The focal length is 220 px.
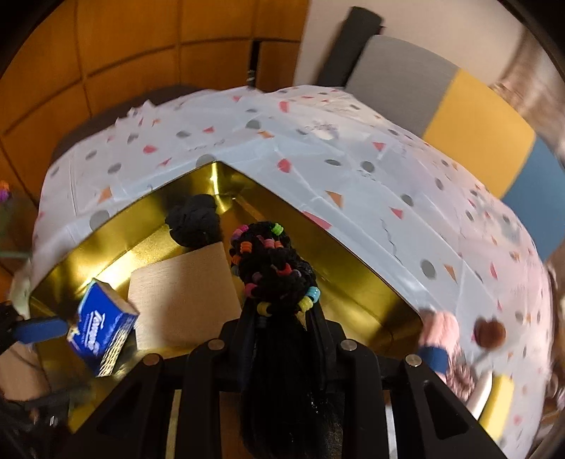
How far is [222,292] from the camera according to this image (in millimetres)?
180

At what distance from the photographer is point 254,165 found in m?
0.302

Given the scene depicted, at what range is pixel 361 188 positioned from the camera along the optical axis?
31.2cm

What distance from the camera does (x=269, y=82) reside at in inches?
38.85

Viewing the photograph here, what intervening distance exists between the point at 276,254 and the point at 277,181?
0.642 feet

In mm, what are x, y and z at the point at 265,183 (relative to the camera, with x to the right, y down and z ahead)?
(-20, -84, 283)

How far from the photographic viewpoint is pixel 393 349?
6.53 inches

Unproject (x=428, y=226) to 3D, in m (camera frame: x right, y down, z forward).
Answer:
(0.249, -0.034, 0.304)

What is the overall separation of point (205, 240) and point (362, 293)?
161mm

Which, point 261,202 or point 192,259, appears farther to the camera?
point 261,202

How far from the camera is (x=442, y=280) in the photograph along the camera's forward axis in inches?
9.65

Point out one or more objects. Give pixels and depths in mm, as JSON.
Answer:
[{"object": "beaded hairpiece", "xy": [272, 261], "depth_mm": 113}]

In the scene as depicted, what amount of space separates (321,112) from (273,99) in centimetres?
12.2

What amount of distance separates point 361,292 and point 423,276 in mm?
127

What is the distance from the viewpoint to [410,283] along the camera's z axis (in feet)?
0.769

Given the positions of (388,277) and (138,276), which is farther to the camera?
(388,277)

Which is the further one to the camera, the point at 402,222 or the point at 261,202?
the point at 402,222

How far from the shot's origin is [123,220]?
17.6 centimetres
